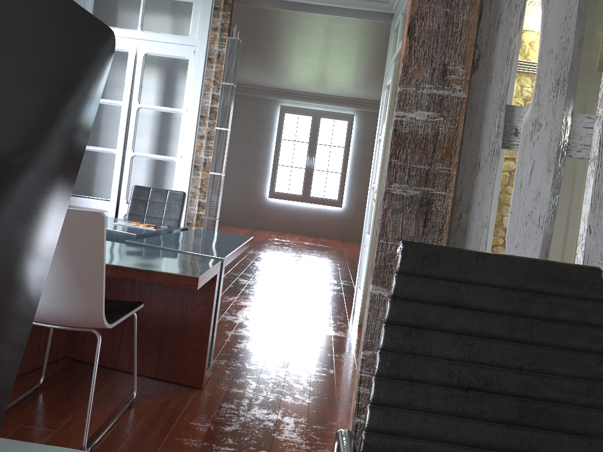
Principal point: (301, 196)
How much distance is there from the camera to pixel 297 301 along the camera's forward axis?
4.91 metres

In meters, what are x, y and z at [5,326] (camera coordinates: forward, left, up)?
(0.36, 0.20, -0.09)

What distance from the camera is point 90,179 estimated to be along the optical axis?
503 centimetres

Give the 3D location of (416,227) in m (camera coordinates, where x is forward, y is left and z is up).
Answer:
(1.36, -0.30, -0.08)

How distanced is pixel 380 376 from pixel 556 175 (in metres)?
0.75

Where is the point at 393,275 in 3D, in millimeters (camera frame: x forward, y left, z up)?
(1360, -239, -206)

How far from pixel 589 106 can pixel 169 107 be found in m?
3.54

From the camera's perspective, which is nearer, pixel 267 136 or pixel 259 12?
pixel 259 12

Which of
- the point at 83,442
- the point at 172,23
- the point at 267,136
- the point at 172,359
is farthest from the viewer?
the point at 267,136

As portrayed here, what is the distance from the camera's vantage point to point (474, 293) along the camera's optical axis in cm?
105

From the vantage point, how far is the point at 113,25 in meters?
4.99

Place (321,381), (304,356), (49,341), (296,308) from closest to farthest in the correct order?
(49,341), (321,381), (304,356), (296,308)

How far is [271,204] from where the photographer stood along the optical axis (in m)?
11.2

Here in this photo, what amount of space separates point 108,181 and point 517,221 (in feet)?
14.4

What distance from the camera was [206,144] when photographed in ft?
15.1

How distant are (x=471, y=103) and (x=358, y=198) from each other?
32.0 ft

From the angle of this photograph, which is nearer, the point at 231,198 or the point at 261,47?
the point at 261,47

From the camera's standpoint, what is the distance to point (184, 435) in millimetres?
2184

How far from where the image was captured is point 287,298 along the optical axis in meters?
4.95

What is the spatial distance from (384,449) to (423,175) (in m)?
0.67

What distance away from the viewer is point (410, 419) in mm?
997

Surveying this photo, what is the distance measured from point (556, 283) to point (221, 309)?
11.4 feet
